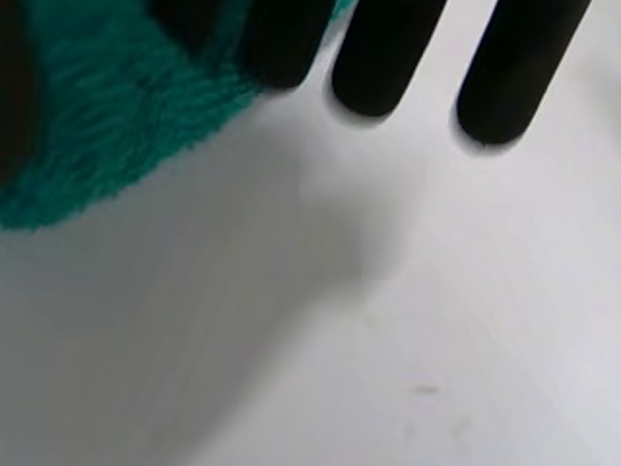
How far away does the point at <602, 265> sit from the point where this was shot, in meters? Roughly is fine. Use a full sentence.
The point at <602, 265> appears at a camera distance of 0.26 m.
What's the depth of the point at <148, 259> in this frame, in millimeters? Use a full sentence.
The distance from the camera to the point at <148, 259> is 154 mm.
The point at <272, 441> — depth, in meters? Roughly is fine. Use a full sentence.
In this image, the depth of the point at <272, 441> is roughly 0.15 m.
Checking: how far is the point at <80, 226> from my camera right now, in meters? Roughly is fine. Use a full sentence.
Measured from the camera, the point at <80, 226> is 0.15 m away.
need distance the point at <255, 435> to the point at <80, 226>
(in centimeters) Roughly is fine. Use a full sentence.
The vector from the point at <255, 435> to the point at <80, 226> has a length of 5 cm.
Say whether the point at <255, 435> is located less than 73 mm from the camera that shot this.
no
